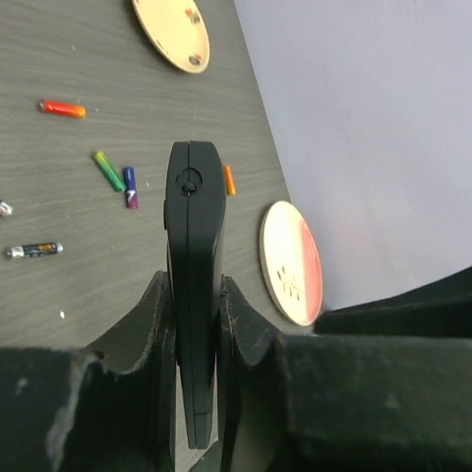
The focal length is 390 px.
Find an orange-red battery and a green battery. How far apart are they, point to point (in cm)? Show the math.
Orange-red battery: at (50, 107), depth: about 33.2 cm
Green battery: at (107, 167), depth: about 36.9 cm
Difference across the image: about 6.1 cm
Depth difference = 36.9 - 33.2 = 3.7 cm
Total distance = sqrt(difference across the image^2 + depth difference^2) = sqrt(6.1^2 + 3.7^2) = 7.1 cm
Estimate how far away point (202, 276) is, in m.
0.089
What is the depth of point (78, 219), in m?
0.340
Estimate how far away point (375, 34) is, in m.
0.638
